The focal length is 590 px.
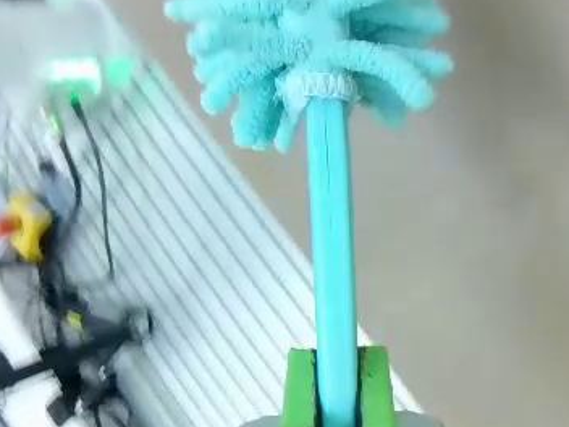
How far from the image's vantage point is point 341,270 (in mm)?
127

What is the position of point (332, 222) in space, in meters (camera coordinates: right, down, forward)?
(0.010, 0.002, 0.127)

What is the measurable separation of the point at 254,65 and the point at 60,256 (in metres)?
0.84

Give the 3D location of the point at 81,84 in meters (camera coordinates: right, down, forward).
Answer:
(-0.274, -0.173, 0.740)

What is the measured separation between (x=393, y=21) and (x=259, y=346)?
23.66 inches

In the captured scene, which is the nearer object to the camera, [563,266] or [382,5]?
[382,5]

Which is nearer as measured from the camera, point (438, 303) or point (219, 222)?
point (438, 303)

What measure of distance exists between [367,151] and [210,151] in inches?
11.78

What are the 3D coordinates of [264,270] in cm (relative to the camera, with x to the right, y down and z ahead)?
(-2.4, 6.7, 67.6)

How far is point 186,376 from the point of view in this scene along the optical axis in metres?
0.77

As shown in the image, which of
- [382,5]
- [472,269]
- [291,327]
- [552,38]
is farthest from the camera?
[291,327]

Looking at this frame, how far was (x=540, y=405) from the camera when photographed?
0.39 m

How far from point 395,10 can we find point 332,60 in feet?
0.08

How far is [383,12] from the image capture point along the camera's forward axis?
0.441ft

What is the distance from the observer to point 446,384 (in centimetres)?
42.8

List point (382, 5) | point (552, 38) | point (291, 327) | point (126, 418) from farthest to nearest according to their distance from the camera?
1. point (126, 418)
2. point (291, 327)
3. point (552, 38)
4. point (382, 5)

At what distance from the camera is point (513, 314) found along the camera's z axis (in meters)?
0.39

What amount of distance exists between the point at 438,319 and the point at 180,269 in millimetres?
408

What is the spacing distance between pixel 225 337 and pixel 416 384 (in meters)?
0.34

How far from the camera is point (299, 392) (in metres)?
0.12

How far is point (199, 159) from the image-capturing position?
70.2 centimetres

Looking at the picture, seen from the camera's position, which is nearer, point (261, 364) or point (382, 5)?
point (382, 5)

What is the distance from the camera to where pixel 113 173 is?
2.584ft
